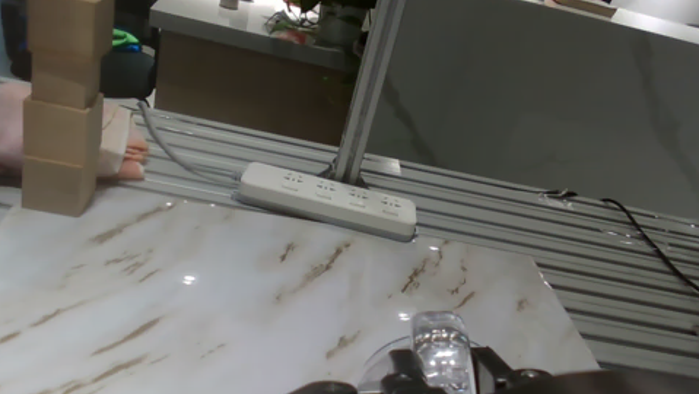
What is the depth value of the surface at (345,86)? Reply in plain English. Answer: 216.7 centimeters, roughly.
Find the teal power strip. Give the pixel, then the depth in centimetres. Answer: I can't answer that: there isn't a teal power strip in the photo.
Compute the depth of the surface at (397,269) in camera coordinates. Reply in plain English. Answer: Looks like 75.0 centimeters.
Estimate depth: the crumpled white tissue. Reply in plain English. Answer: I can't tell, because I don't see any crumpled white tissue.
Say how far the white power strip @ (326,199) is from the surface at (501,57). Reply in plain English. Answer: Estimated: 127.1 centimeters.
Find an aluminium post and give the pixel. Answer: (365,67)
